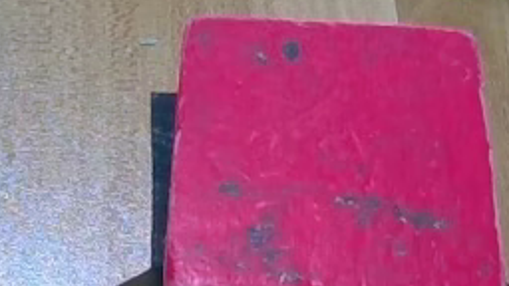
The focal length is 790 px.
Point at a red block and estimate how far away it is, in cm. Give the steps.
Position in the image: (329, 187)
Edges: (170, 199), (498, 215)
Span in pixels = √((498 − 170)² + (215 − 199)²) = 328 px
Real span ≈ 4.0 cm
Distance from the camera = focal length × real span / span in pixels = 790 × 4.0 / 328 = 9.6 cm
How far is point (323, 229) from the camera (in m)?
0.10
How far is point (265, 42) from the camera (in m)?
0.11
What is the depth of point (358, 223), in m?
0.10
